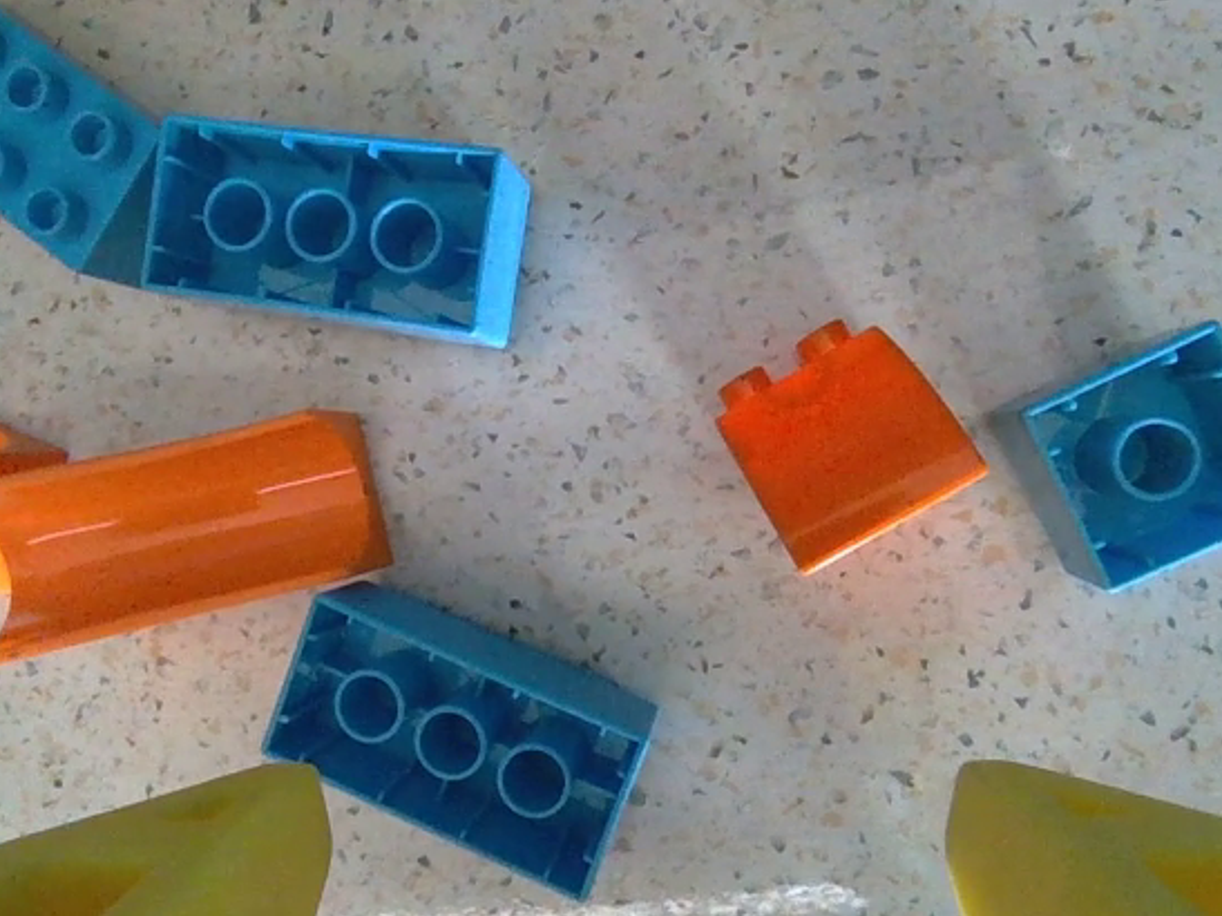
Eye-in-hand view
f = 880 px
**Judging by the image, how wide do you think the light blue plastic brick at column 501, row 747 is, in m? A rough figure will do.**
It's about 0.04 m across.

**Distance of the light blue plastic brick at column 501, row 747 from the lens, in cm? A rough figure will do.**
I'd estimate 16 cm.

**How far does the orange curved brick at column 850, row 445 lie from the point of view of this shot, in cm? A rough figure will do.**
That's 14 cm.

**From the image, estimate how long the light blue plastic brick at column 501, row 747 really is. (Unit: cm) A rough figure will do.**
Around 6 cm long.

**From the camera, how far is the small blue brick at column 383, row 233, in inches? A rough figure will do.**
Looks like 6 in.

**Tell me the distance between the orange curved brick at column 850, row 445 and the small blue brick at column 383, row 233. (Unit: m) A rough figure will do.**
Just about 0.09 m.

